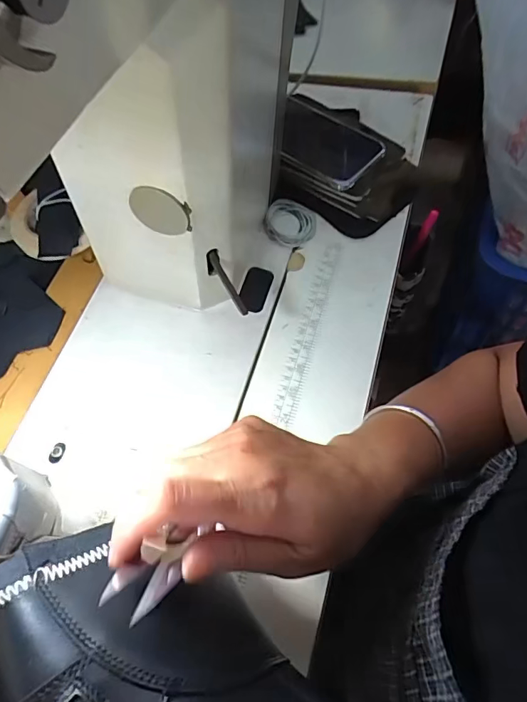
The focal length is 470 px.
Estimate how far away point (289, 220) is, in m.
0.521
